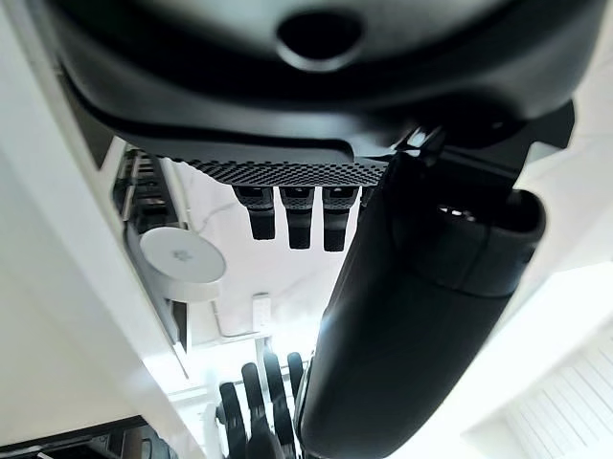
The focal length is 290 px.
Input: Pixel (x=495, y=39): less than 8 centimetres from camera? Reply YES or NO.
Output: YES.
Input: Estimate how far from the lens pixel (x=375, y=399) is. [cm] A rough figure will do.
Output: Somewhere near 9 centimetres.
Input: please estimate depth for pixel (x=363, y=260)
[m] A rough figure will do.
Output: Its depth is about 0.08 metres.
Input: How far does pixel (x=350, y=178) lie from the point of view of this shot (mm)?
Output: Depth: 96 millimetres.
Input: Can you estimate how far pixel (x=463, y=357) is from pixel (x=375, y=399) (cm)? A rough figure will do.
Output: It comes to 3 centimetres.
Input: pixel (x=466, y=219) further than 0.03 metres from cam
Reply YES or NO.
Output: YES.
